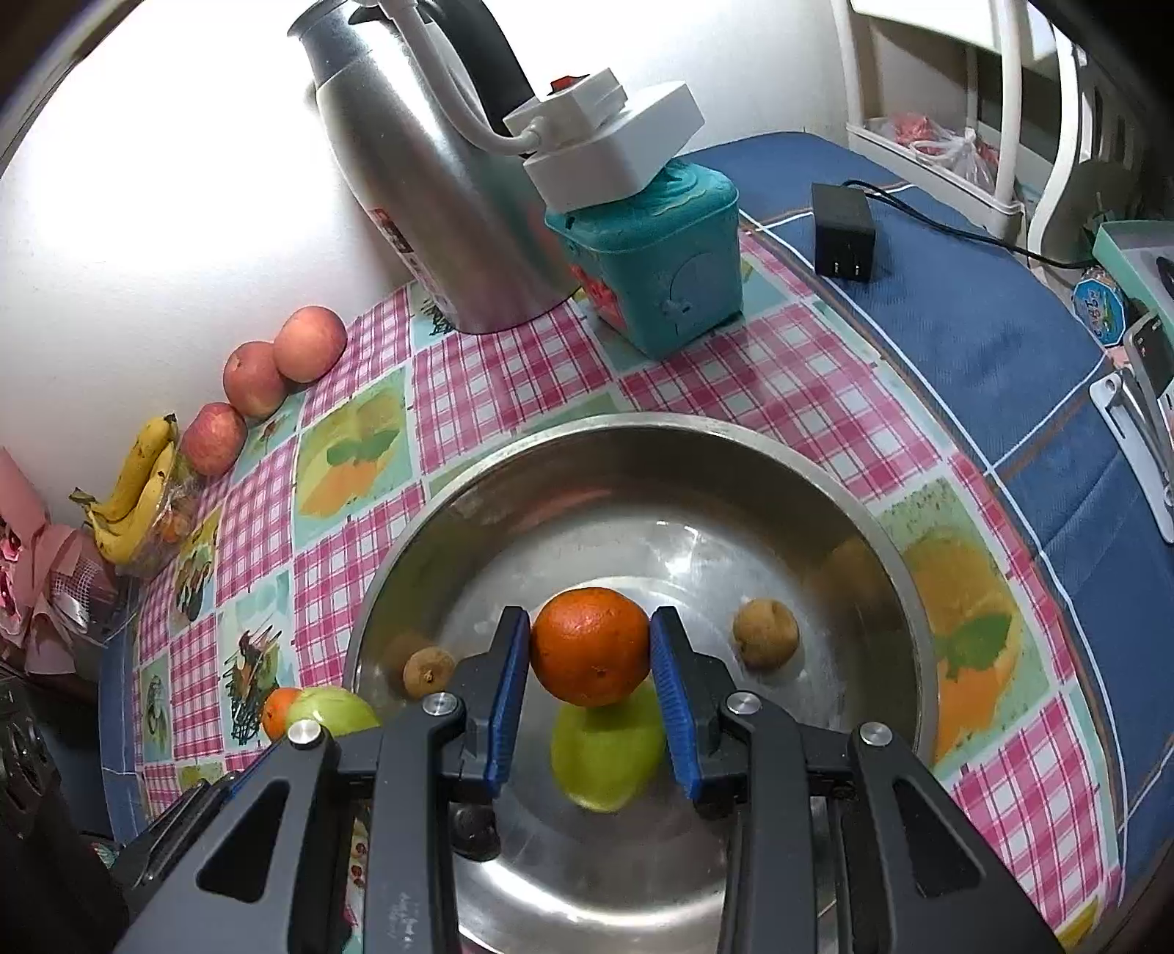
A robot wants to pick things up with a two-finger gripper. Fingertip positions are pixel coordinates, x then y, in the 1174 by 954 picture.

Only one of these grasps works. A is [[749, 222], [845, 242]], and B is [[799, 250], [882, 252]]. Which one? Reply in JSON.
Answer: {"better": "B", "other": "finger_hits_object"}

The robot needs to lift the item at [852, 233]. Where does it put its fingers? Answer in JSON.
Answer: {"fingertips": [[796, 236], [883, 248]]}

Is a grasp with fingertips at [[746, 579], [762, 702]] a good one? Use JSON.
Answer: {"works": true}

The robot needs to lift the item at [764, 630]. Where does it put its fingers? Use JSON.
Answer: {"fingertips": [[709, 613], [818, 662]]}

